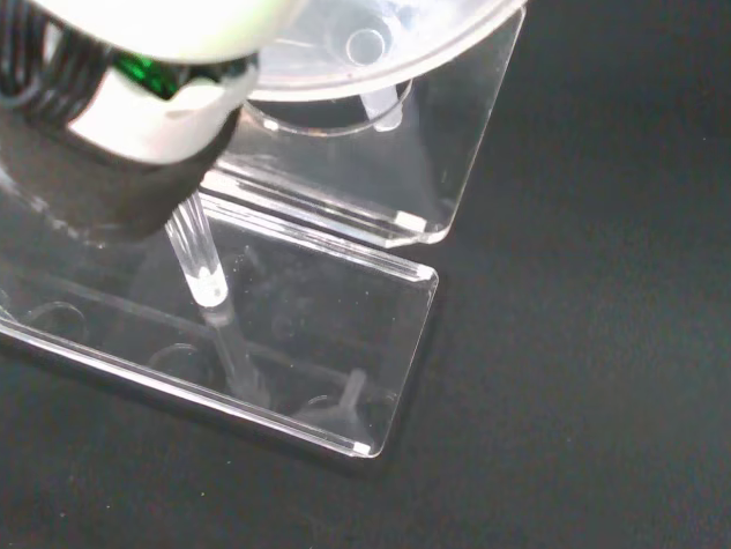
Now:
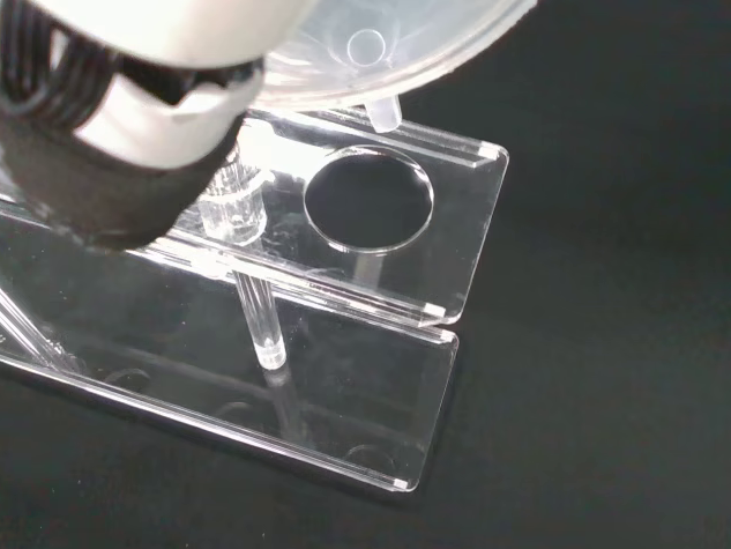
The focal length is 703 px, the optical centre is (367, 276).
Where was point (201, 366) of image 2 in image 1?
[123, 301]
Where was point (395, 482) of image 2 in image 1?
[355, 446]
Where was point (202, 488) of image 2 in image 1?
[119, 448]
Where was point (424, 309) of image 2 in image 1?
[395, 220]
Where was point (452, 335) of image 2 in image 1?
[430, 272]
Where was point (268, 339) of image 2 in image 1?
[203, 268]
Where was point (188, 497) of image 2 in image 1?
[101, 459]
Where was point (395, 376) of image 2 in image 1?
[361, 318]
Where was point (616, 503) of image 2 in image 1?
[619, 475]
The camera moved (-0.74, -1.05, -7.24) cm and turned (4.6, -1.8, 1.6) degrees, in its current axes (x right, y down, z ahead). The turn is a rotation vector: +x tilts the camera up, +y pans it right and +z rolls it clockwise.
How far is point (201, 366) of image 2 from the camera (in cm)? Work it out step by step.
Same point in image 1: (123, 301)
Lens distortion: small
Corrected for the turn = (123, 301) rotated by (-4.6, 1.8, -1.6) degrees = (148, 364)
Disparity in x = 148 - 201 = -53 px
Pixels from centre = 148 - 367 = -219 px
Depth = (focal length * move right - pixels from centre * move ahead) / disparity = (703 * (-0.74) - (-219) * (-7.24)) / (-53) = (-520.22 - 1585.56) / (-53) = -2105.78 / (-53) = 39.7 cm
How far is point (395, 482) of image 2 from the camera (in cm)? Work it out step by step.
Same point in image 1: (355, 446)
Lens distortion: small
Corrected for the turn = (355, 446) rotated by (-4.6, 1.8, -1.6) degrees = (383, 507)
Disparity in y = 507 - 482 = 25 px
Pixels from centre = 507 - 276 = 231 px
Depth = (focal length * move down - pixels from centre * move ahead) / disparity = (703 * (-1.05) - 231 * (-7.24)) / 25 = (-738.15 - (-1672.44)) / 25 = 934.29 / 25 = 37.4 cm
